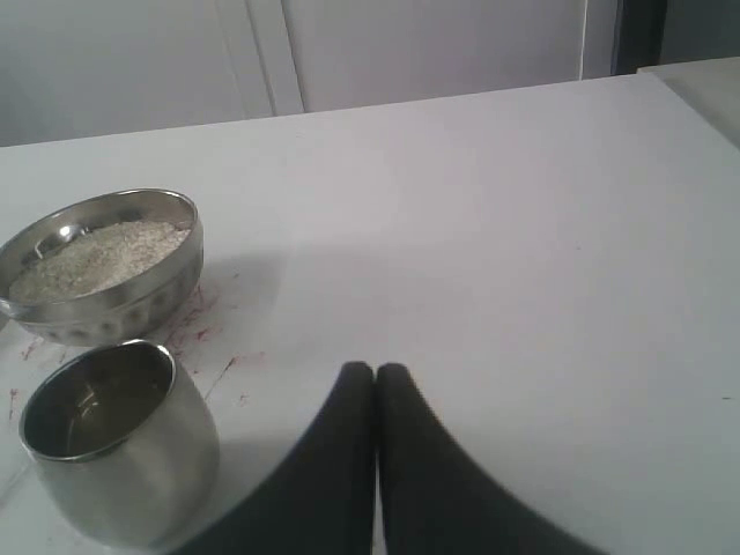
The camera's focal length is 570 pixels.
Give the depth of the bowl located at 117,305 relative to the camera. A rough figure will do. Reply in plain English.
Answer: Maybe 14 in.
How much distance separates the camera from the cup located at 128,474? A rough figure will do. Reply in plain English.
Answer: Around 9 in.
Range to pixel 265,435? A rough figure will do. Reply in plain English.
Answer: The camera is 12 in from pixel 265,435.
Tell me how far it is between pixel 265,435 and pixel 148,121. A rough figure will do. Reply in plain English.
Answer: It comes to 40 in.
